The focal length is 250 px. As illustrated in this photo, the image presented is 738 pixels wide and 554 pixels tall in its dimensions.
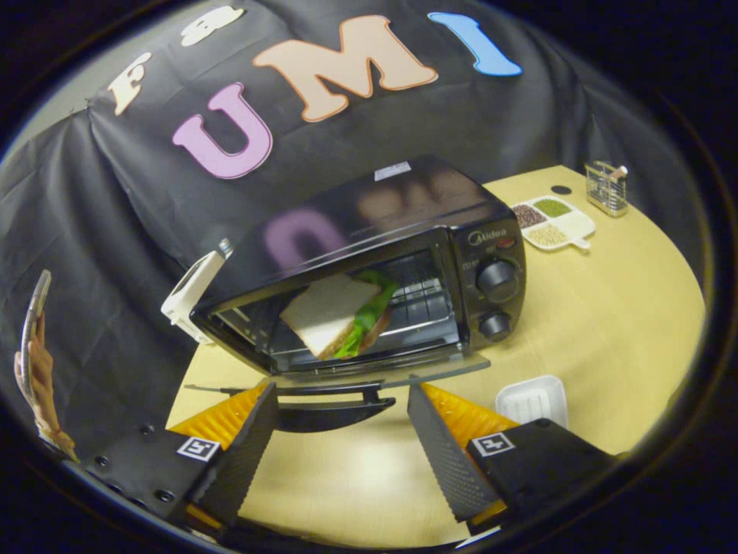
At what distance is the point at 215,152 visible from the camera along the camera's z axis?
0.546 meters

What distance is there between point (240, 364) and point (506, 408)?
42.7cm

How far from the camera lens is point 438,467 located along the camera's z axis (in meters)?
0.072

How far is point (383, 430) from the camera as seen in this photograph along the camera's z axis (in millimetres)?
229

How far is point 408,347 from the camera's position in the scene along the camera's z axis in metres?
0.275

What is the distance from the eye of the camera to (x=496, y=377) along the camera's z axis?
0.768ft

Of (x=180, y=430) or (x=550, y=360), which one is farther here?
(x=550, y=360)

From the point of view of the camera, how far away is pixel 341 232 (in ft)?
0.697

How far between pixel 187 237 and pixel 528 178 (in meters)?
1.129

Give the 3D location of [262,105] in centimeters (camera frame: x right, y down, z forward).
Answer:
(-25.6, -51.3, 45.8)

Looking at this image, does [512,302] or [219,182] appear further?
[219,182]

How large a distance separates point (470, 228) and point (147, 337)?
1020mm

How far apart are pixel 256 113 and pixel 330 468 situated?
82.7 cm

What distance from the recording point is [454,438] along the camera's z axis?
7.3 cm

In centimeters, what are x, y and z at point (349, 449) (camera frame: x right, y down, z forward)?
(-1.7, 22.1, 21.8)

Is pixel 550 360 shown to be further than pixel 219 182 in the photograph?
No

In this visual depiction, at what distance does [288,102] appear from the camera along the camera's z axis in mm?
460

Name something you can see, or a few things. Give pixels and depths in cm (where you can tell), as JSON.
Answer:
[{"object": "sandwich", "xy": [340, 314], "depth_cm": 25.4}, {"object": "lowered door", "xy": [379, 377]}, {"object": "oven", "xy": [379, 254], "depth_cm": 17.6}]
